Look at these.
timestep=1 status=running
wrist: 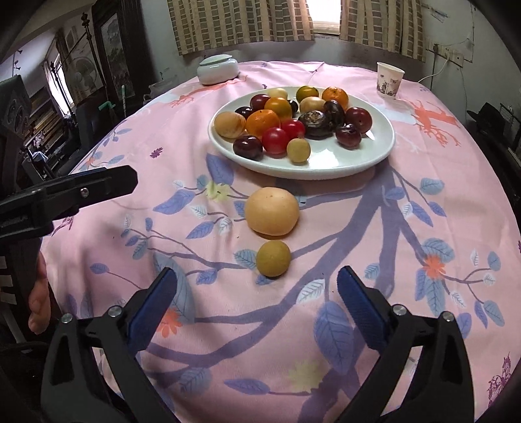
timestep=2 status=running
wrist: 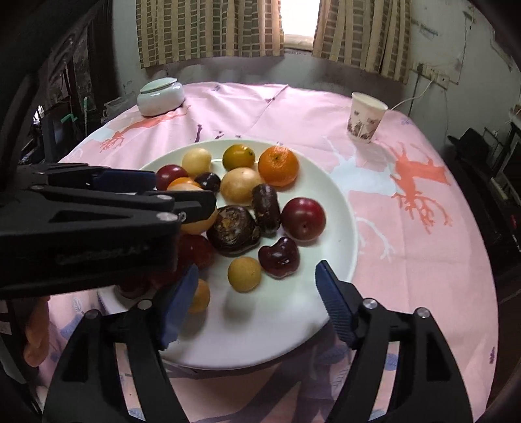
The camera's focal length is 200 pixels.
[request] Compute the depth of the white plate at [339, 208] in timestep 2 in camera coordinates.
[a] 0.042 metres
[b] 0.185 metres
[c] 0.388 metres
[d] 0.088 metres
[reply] b
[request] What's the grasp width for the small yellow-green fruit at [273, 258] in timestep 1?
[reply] 0.026 metres
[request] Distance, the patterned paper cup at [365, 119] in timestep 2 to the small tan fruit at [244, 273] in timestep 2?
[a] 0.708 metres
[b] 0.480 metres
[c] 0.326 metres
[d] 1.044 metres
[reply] c
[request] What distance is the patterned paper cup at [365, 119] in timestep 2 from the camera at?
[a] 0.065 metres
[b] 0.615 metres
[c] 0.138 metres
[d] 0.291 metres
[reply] d
